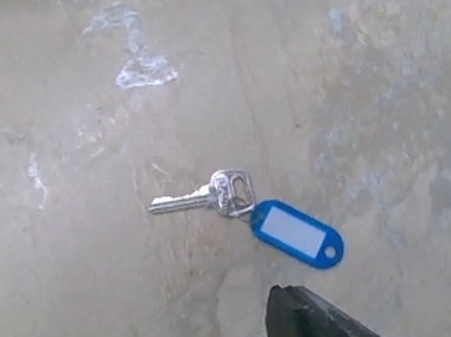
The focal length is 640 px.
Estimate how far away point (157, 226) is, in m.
0.319
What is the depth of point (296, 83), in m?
0.344
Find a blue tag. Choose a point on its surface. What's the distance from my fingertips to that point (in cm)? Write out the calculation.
Where the fingertips would meet: at (112, 297), depth ≈ 14.8 cm
Blue tag: at (287, 228), depth ≈ 31.6 cm
Forward = object depth − fingertip depth = 31.6 − 14.8 = 16.8 cm
Right of the fingertips ≈ 7.8 cm
Down from the fingertips ≈ -0.7 cm
Straight-line distance = √(forward² + right² + down²) = √(16.8² + 7.8² + (-0.7)²) = 18.5 cm
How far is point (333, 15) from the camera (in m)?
0.358
